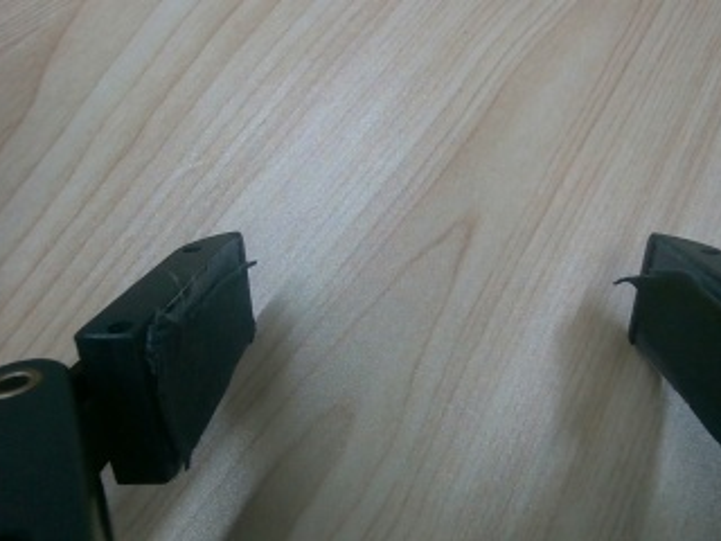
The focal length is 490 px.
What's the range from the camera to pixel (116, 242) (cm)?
11.6 cm or so.

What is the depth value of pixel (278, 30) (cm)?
Around 14.2 cm.

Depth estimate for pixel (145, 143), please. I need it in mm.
That's 127 mm.

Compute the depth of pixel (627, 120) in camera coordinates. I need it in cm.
12.0 cm or so.

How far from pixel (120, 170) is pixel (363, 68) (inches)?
Best guess: 2.6 in.

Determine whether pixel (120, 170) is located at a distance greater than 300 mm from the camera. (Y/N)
N

